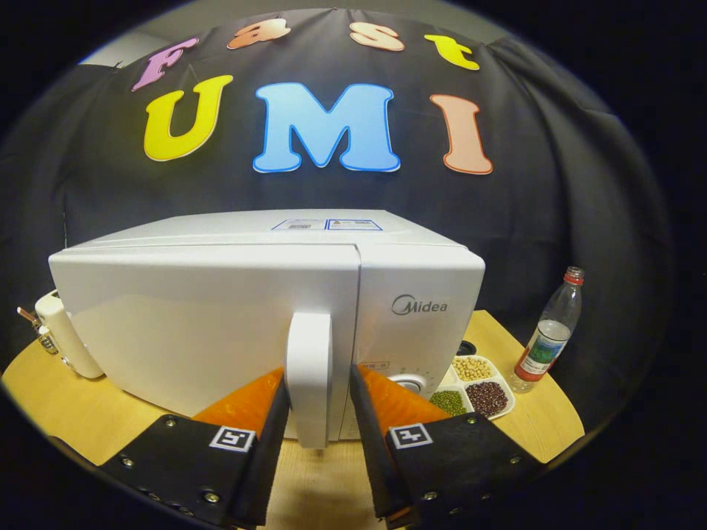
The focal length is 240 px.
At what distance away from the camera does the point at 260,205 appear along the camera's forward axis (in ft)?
1.758

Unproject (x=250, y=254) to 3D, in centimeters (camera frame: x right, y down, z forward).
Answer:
(-4.8, -0.6, 10.5)

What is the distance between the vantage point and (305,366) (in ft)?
0.316

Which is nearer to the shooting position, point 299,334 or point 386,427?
point 386,427

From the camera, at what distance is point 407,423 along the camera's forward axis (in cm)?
7.5

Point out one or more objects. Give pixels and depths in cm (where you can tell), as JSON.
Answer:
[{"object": "white divided dish", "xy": [475, 388], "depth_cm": 25.2}, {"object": "clear plastic bottle", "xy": [550, 334]}, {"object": "white microwave", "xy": [197, 324], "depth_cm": 11.3}, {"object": "wooden table", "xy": [64, 413]}]

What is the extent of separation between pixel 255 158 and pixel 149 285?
517 millimetres

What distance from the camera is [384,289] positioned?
11.1cm

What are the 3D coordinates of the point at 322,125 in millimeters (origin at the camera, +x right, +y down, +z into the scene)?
(-59, -384, 484)

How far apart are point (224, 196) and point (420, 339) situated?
0.584 m

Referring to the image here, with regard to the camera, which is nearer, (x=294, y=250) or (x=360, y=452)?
(x=294, y=250)

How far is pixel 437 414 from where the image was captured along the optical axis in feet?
0.262

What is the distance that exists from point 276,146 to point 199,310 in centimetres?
53.3

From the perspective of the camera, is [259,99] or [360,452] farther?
[259,99]

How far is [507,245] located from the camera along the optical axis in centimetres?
55.5

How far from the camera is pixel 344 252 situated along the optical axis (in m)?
0.111

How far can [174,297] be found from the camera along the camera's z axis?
10.6cm
